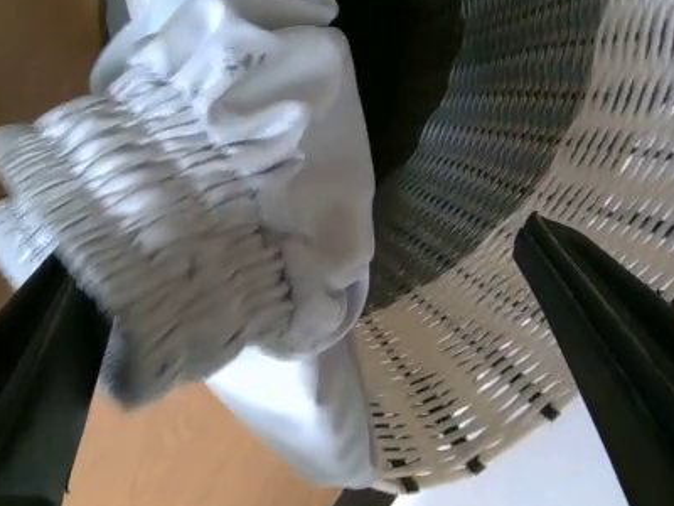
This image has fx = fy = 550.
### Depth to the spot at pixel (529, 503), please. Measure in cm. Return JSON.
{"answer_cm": 63.7}

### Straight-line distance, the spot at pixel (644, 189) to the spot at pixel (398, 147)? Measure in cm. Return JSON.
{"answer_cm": 23.3}

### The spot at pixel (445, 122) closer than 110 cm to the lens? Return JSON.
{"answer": true}

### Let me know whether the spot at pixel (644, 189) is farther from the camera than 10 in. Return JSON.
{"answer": true}

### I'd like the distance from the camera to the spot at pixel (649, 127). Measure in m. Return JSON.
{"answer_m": 0.359}

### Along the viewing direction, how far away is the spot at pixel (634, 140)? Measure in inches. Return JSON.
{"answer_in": 14.4}

